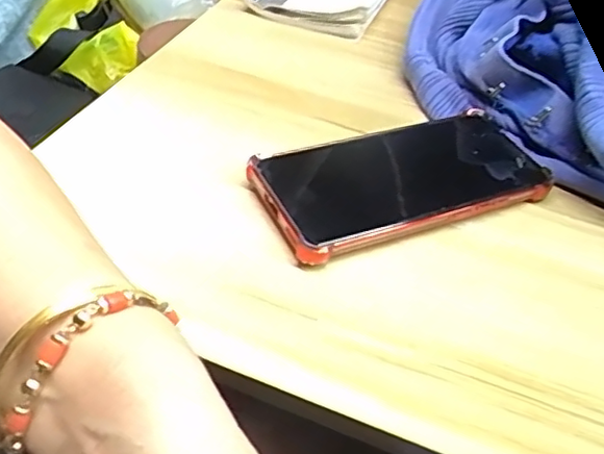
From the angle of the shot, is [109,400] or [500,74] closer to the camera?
[109,400]

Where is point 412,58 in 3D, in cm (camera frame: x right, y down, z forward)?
(7.8, -11.9, 45.3)

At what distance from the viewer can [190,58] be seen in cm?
45.8

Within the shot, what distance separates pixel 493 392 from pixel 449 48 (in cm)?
27.7

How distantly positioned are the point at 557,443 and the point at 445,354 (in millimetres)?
58

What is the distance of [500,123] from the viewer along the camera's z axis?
0.413 meters

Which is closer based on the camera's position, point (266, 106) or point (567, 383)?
point (567, 383)

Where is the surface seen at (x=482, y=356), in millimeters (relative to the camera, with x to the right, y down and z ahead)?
(82, 59, 291)

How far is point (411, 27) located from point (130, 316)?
0.389 meters

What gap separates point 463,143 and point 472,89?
36mm

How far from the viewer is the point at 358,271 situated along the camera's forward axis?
1.063 feet

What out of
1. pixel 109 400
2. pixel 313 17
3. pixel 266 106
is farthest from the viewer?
pixel 313 17

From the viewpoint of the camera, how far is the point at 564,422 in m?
0.272

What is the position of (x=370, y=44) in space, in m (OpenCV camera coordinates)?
(0.054, -0.146, 0.511)

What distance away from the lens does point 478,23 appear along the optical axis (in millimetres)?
444

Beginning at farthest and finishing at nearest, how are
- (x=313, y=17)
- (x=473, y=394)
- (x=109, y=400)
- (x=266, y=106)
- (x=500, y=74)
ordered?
(x=313, y=17) > (x=266, y=106) > (x=500, y=74) > (x=473, y=394) > (x=109, y=400)

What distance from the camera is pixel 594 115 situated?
1.164ft

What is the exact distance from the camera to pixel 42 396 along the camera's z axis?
193mm

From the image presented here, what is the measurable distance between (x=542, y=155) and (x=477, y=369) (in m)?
0.175

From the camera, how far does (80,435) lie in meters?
0.182

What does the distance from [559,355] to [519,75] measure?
184 millimetres

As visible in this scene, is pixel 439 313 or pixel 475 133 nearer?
pixel 439 313

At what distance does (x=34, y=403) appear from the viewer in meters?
0.195
